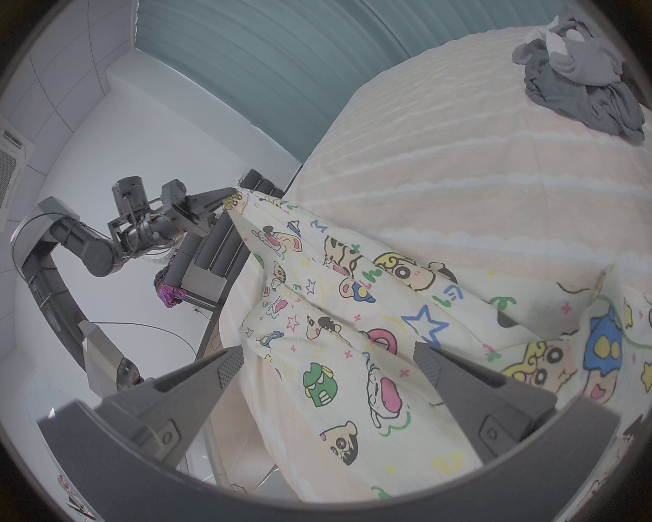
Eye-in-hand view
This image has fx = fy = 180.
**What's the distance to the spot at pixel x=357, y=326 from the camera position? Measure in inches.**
7.2 in from the camera.

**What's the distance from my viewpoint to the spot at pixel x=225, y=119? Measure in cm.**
The depth is 150.0 cm.

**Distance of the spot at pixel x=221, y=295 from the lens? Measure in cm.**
Approximately 199.8 cm.

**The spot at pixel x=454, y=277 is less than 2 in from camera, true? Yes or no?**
No.

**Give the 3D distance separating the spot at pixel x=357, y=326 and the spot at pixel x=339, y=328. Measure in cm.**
Estimated: 2.0 cm.

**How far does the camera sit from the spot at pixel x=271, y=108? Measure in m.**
Roughly 1.450 m from the viewpoint.

